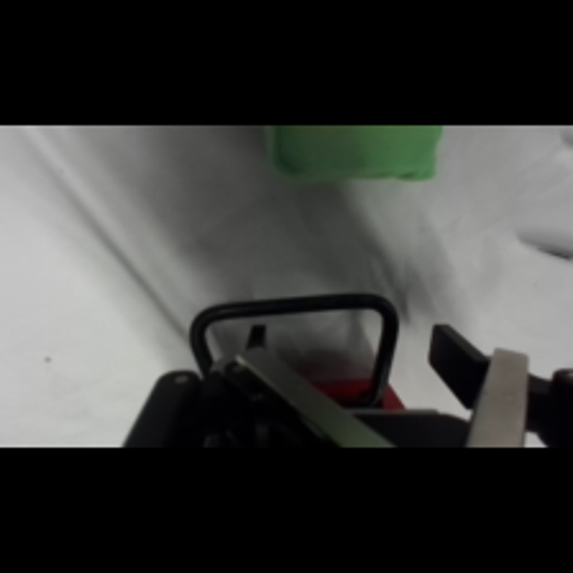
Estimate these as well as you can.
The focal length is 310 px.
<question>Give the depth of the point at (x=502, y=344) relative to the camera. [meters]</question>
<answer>0.193</answer>
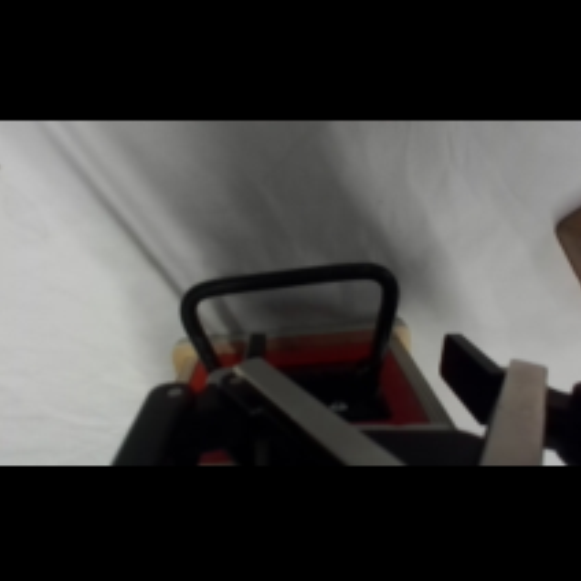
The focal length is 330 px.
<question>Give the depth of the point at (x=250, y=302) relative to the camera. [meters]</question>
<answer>0.209</answer>
